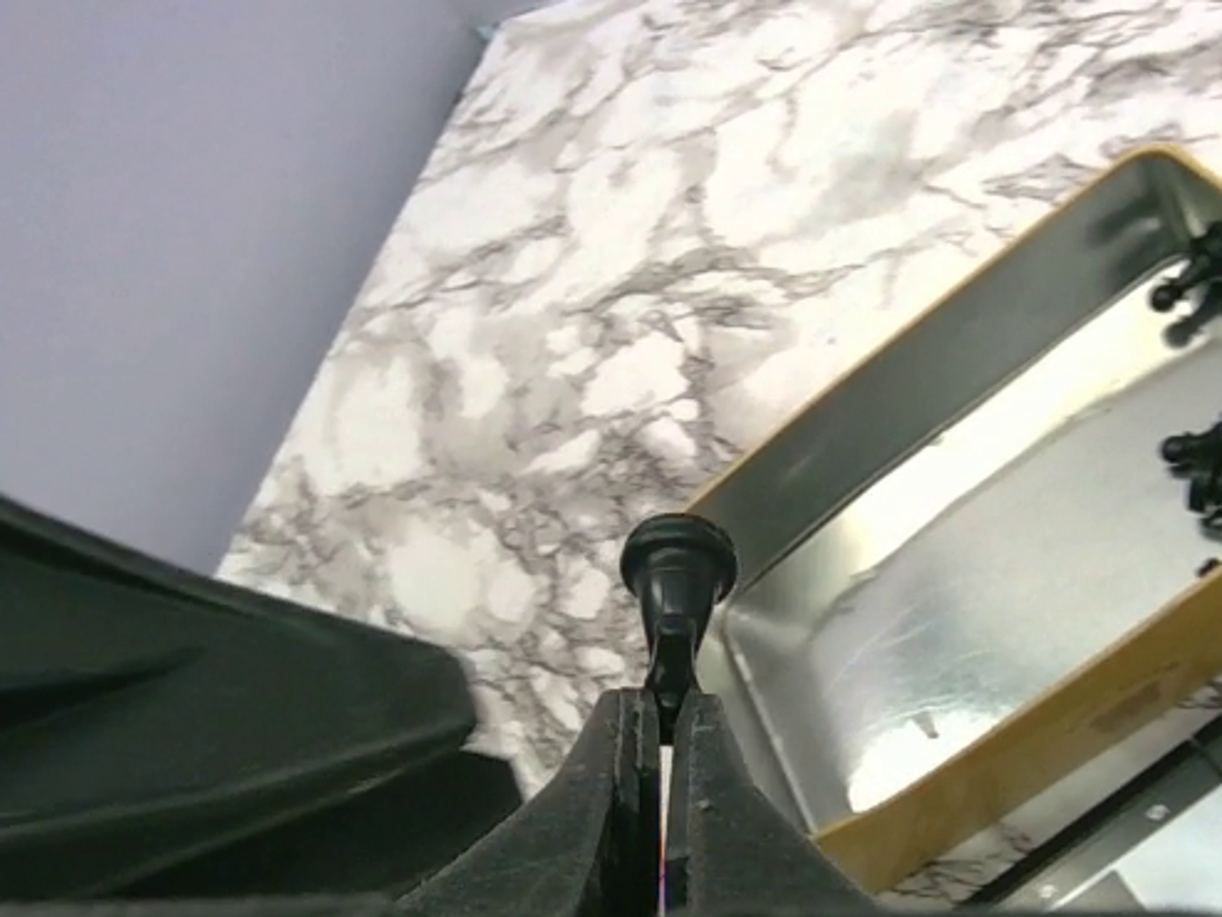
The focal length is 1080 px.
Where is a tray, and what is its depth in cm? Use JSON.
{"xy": [977, 618], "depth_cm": 31.1}
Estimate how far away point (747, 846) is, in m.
0.09
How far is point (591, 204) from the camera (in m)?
0.53
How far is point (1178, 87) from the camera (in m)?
0.35
